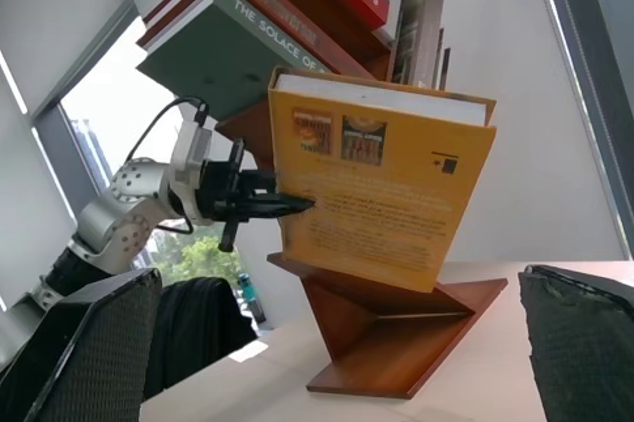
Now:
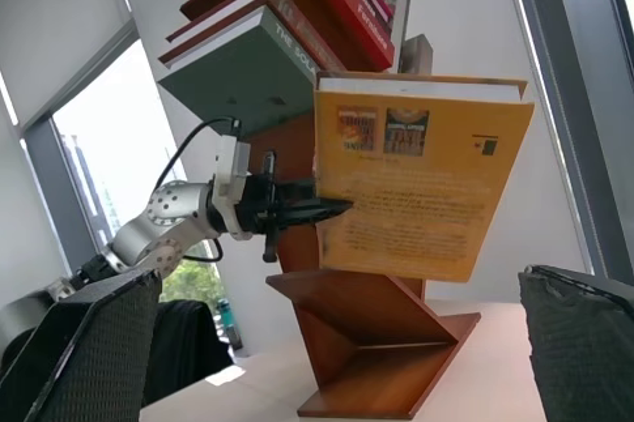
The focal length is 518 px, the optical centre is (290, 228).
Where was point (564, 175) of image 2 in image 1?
[586, 123]
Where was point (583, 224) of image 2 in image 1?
[609, 174]
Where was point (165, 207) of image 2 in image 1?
moved
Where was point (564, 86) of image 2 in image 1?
[582, 29]
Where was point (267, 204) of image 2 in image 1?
moved
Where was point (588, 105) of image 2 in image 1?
[610, 47]
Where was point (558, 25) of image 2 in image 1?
out of view
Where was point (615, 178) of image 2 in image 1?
out of view
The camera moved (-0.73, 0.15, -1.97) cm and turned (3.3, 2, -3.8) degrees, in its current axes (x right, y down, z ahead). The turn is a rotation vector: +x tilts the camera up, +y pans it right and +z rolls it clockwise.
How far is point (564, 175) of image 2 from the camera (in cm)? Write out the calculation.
Same point in image 1: (586, 123)
Lens distortion: small
Without the rotation = (586, 123) rotated by (-3.3, -2, 3.8) degrees = (565, 174)
Parallax in x = 565 - 564 = 1 px, too small to triangulate
Estimated depth ~ 89.7 cm
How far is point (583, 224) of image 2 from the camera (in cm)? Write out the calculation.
Same point in image 1: (609, 174)
Lens distortion: small
Without the rotation = (609, 174) rotated by (-3.3, -2, 3.8) degrees = (585, 225)
Parallax in x = 585 - 583 = 2 px, too small to triangulate
Estimated depth ~ 88.0 cm
